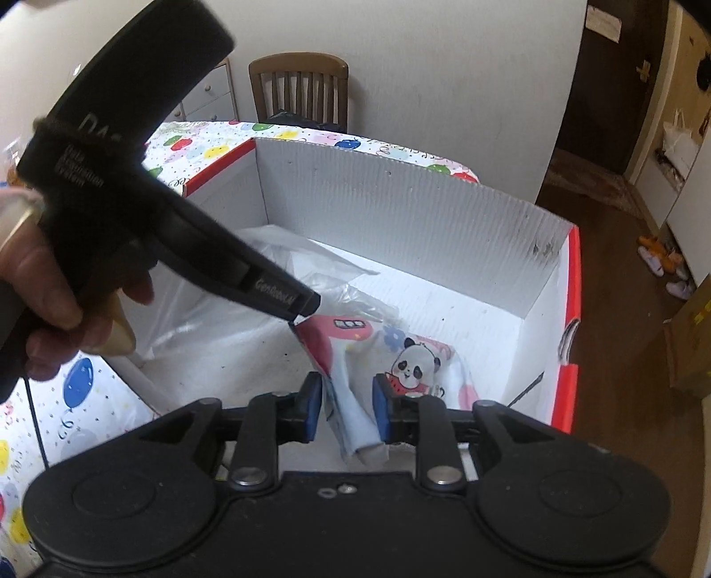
(1) Range to the spot at pixel x=471, y=336 in inches? Round it.
Solution: 10 in.
(2) How far does the spot at pixel x=593, y=360 lie from the point of view of this shot in inches? Round it.
Solution: 40 in.
(3) please estimate depth for the spot at pixel x=106, y=226
[inches] Round it.
Solution: 3 in.
